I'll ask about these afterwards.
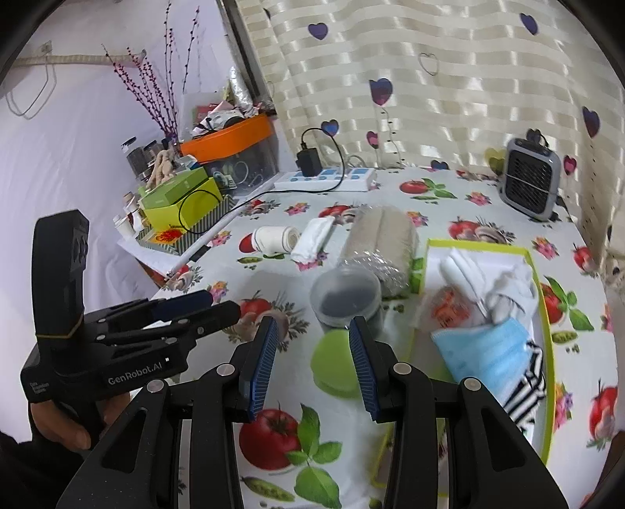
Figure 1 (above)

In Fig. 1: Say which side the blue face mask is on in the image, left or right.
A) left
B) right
B) right
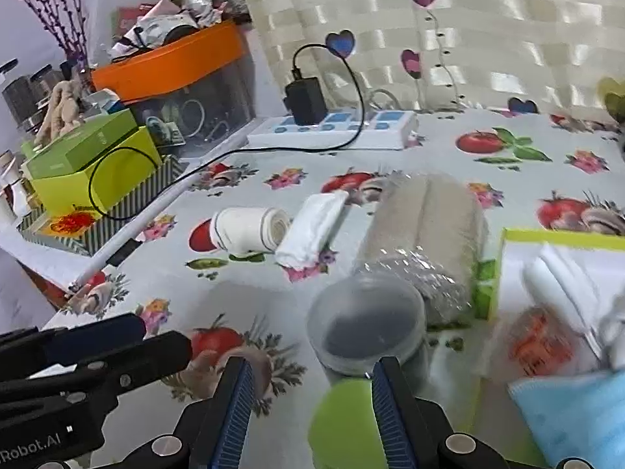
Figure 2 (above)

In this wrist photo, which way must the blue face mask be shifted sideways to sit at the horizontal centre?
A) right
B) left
B) left
